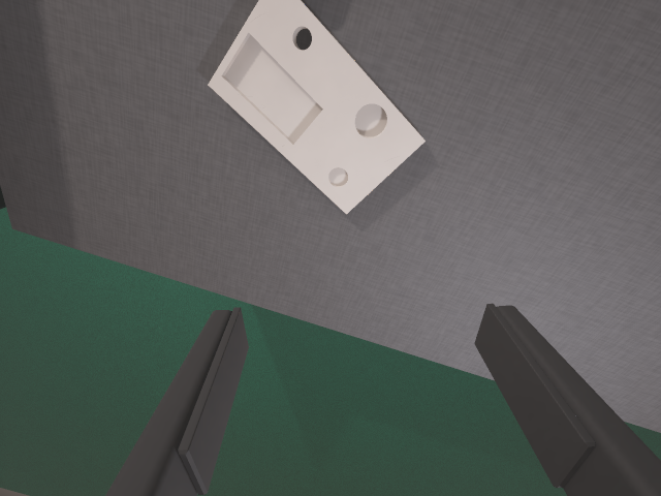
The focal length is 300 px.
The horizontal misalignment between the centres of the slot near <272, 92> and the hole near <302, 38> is 60 millimetres.
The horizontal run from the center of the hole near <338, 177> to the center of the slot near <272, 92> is 118 millimetres.
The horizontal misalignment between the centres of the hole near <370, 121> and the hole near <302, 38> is 106 millimetres.
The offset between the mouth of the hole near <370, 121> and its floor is 9 millimetres.
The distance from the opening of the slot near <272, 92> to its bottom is 8 millimetres.
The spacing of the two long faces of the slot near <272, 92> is 53 millimetres.
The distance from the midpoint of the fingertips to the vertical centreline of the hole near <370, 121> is 23 millimetres.
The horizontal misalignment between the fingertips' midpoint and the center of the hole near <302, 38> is 124 millimetres.
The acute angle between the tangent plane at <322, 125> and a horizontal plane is 0°.
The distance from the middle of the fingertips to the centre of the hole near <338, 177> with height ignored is 55 millimetres.
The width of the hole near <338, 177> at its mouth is 24 millimetres.
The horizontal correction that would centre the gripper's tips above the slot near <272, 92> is 120 millimetres.
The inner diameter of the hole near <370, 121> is 36 millimetres.
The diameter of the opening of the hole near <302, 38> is 20 millimetres.
